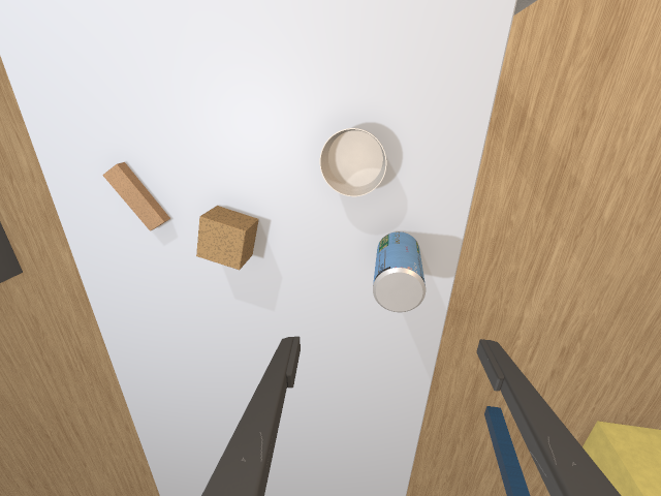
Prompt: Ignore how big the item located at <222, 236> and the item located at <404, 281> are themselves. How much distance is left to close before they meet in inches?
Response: About 7.6 inches.

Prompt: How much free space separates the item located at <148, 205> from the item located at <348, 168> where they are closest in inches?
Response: About 11.1 inches.

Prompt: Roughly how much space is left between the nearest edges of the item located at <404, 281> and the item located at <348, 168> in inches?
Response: About 3.1 inches.

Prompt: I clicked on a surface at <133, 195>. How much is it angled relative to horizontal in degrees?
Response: About 1°.

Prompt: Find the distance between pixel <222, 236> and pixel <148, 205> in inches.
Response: About 5.6 inches.

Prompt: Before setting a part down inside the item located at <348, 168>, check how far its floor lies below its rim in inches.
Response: About 1.2 inches.

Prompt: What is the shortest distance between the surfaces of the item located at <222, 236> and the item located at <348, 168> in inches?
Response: About 5.5 inches.

